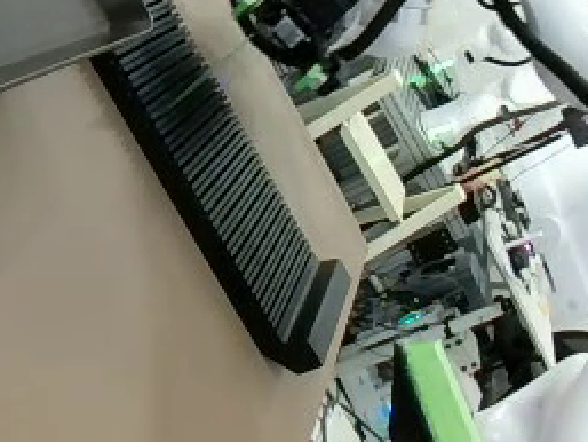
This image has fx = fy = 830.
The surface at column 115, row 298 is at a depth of 0.596m.
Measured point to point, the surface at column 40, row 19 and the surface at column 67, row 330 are 0.214m apart.
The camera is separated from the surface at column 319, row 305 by 0.838m.
